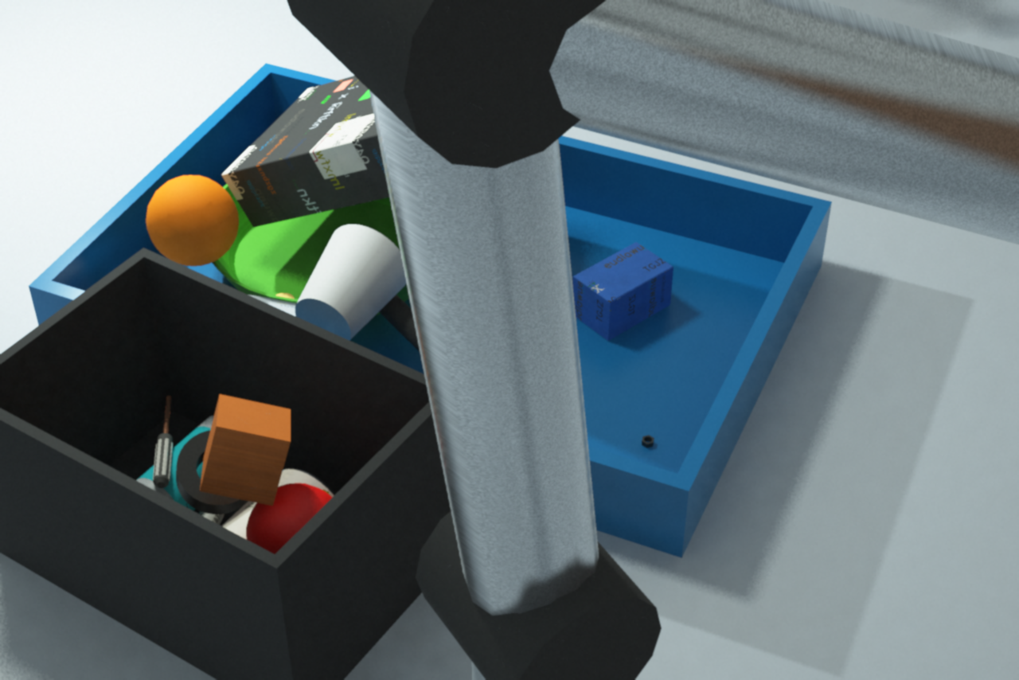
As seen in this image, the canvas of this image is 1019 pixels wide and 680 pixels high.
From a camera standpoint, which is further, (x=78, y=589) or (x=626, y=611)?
(x=78, y=589)

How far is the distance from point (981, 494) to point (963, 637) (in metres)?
0.152

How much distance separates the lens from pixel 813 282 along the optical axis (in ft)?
4.903

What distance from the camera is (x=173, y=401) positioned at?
135.1 cm

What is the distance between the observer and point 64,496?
1.124 meters

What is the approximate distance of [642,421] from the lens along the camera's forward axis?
1351 mm

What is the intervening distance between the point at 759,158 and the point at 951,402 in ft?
2.515

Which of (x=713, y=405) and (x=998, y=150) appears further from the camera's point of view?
(x=713, y=405)

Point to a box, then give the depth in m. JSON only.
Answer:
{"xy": [622, 291], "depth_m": 1.410}

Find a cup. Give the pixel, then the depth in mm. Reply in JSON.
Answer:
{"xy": [352, 281], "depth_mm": 1330}

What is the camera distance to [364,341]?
4.691ft

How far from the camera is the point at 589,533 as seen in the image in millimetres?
884

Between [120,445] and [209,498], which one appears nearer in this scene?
[209,498]

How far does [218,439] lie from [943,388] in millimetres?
652

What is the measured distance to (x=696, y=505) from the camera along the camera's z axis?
1.236 m

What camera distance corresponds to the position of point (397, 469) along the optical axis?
1104mm

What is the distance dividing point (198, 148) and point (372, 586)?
0.583 m

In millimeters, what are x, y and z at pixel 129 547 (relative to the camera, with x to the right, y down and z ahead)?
(-265, 144, 1111)

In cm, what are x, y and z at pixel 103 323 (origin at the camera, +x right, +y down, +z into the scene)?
(-31.5, -1.3, 123.9)
